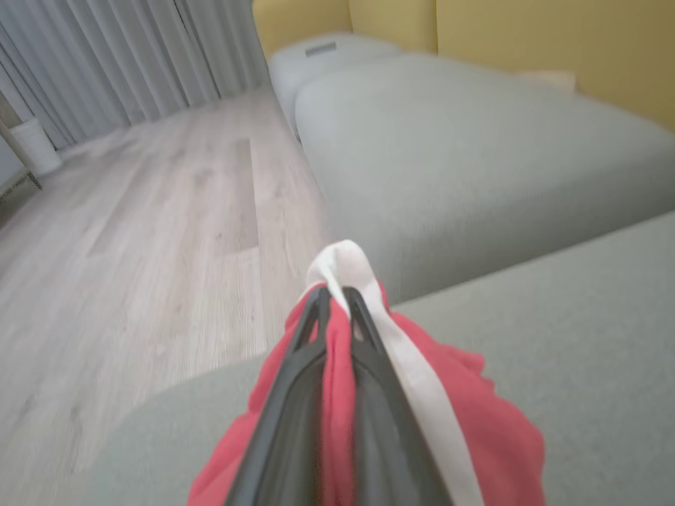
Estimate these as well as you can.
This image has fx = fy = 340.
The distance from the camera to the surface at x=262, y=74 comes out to 10.4 feet.
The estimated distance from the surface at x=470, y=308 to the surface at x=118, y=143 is 10.6 feet.
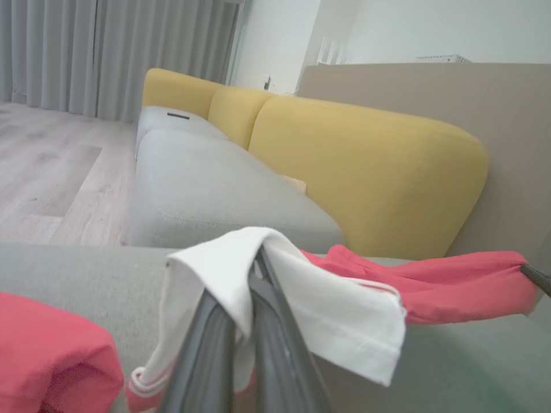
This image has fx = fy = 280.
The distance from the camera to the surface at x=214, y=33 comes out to 10.7 feet.
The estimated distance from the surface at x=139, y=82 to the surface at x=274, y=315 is 12.2 feet.
